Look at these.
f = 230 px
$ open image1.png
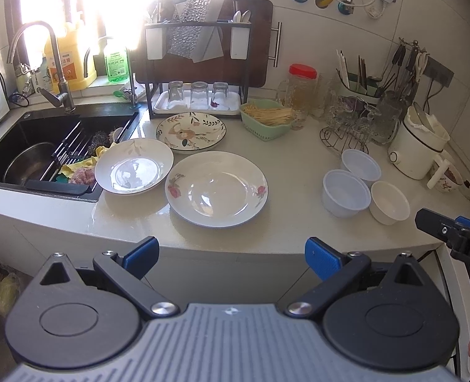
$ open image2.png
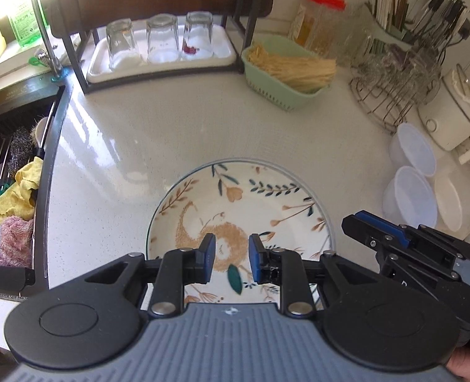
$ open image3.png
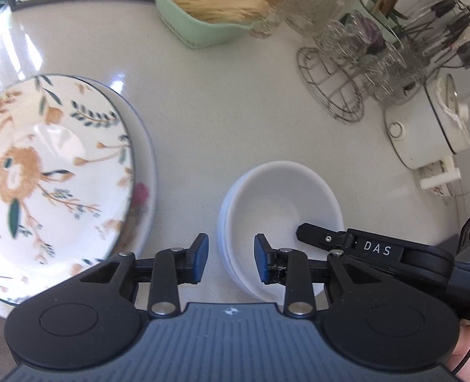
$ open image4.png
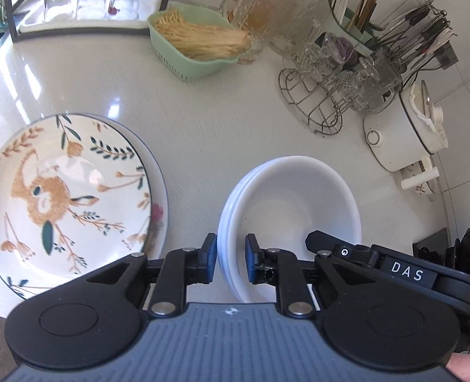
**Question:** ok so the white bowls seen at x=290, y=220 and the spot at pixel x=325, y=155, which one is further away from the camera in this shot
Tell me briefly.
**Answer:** the spot at pixel x=325, y=155

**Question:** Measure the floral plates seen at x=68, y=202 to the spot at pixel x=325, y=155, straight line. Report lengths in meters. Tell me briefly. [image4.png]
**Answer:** Looks like 0.396 meters.

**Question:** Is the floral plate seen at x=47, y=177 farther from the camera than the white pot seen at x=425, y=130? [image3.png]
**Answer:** no

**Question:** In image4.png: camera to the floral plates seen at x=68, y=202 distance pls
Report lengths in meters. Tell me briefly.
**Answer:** 0.180 meters from the camera.

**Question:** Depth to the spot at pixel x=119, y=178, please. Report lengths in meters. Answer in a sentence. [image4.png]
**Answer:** That's 0.206 meters.

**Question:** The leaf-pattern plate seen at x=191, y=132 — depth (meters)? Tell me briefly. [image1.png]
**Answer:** 0.616 meters.

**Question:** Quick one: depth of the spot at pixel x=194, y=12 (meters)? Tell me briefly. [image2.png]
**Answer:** Maybe 0.314 meters.

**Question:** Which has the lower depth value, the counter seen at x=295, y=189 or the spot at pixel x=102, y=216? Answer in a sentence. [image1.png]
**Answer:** The spot at pixel x=102, y=216 is closest.

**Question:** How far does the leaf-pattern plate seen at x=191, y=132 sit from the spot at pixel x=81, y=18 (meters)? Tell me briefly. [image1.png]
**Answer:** Roughly 0.726 meters in a straight line.

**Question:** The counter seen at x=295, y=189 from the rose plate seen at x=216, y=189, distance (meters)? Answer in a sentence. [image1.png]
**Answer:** I'd say 0.176 meters.

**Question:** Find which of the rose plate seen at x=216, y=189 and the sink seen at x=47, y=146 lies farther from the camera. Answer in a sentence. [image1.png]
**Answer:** The farther one is the sink.

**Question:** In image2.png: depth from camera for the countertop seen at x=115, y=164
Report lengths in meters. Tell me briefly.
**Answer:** Maybe 0.280 meters.

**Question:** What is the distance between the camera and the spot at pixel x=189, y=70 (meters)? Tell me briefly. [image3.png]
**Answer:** 0.250 meters or so.

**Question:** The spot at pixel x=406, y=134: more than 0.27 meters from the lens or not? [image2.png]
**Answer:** yes

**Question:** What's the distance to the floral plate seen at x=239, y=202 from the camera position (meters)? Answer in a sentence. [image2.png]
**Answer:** It's 0.257 meters away.

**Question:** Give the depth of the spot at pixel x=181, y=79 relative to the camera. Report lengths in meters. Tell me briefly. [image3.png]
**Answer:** 0.243 meters from the camera.

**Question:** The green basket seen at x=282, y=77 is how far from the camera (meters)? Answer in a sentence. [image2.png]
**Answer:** Its depth is about 0.325 meters.

